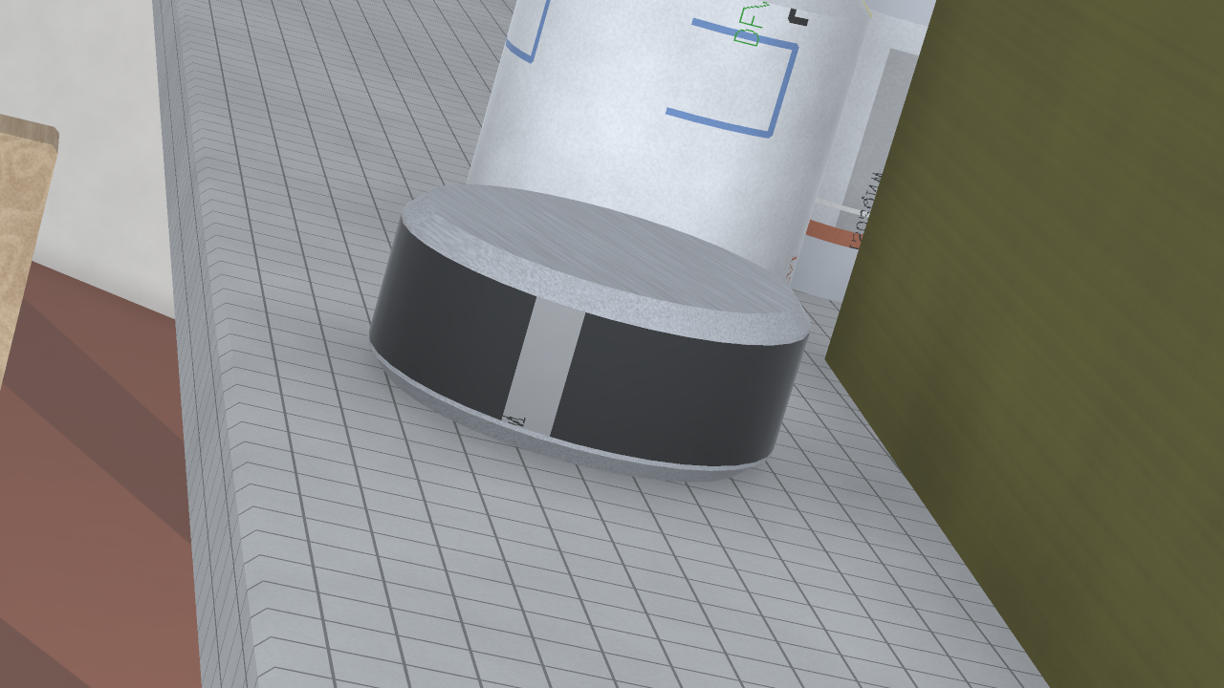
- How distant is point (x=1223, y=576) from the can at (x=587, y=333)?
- Approximately 14.5 centimetres.
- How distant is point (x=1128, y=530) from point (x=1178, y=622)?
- Approximately 3.2 centimetres.
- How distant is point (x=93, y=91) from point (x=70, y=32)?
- Approximately 8.6 centimetres.
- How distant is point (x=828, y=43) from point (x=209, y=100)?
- Approximately 19.7 centimetres.
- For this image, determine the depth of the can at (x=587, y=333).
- Approximately 54.6 centimetres.
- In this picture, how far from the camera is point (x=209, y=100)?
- Approximately 80.1 centimetres.
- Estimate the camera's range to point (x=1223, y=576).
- Approximately 44.6 centimetres.
